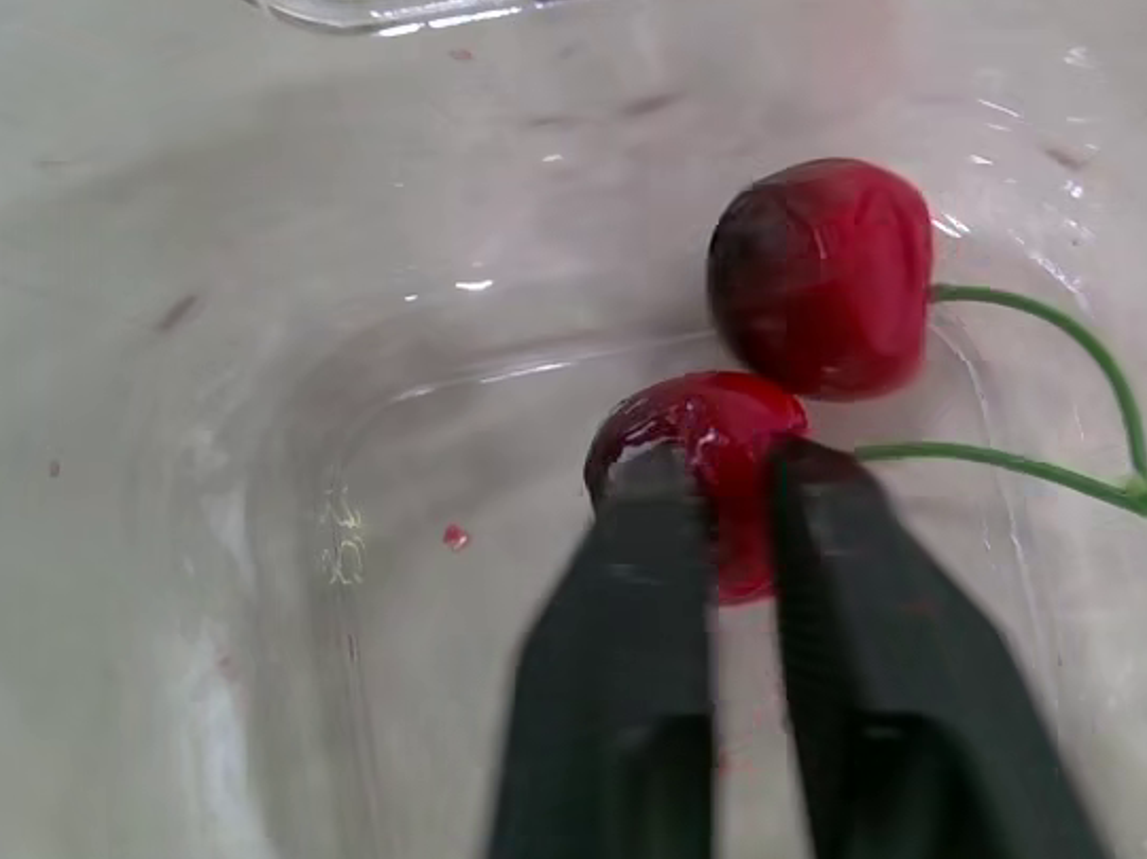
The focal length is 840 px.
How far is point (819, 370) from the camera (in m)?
0.104
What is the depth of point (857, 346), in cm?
10.2
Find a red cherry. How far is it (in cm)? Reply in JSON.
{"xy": [823, 251], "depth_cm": 10.0}
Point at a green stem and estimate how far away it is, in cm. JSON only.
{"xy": [1139, 495], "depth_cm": 11.6}
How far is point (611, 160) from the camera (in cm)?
12.4
